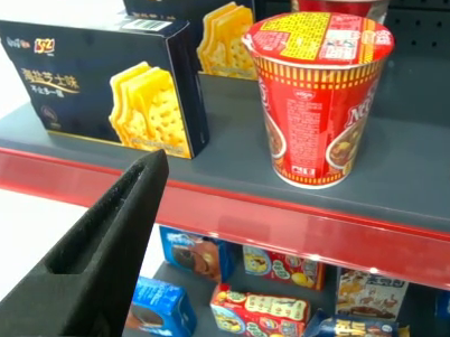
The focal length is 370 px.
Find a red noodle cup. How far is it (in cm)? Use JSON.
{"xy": [319, 50], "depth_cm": 20.7}
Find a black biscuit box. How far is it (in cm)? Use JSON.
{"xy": [105, 68], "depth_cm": 26.1}
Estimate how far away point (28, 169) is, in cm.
31.1
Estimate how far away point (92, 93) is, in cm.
28.0
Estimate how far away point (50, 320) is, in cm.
6.6
